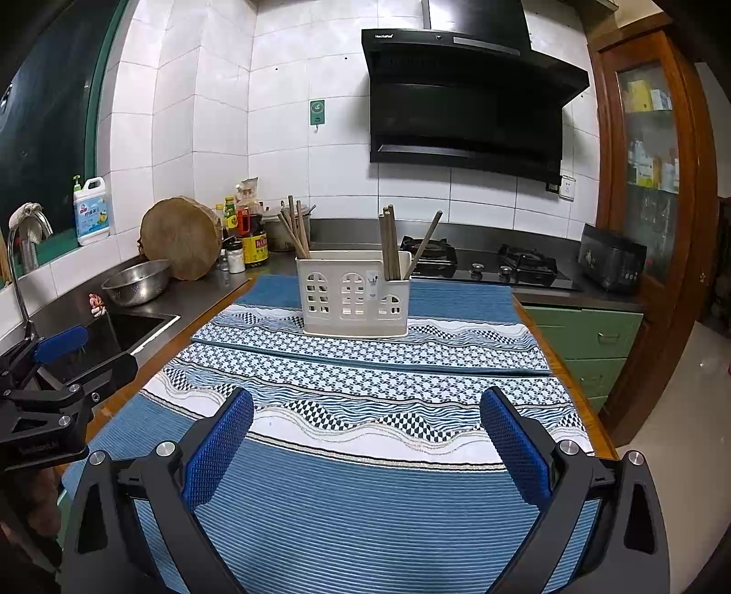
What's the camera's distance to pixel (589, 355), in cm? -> Around 82.5 cm.
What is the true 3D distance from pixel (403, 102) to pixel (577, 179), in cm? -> About 93.7 cm, straight-line.
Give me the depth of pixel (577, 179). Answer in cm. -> 100.0 cm from the camera.
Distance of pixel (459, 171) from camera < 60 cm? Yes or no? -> No.
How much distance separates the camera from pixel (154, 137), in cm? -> The camera is 75.7 cm from pixel (154, 137).
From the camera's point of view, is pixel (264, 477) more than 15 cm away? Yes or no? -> Yes.
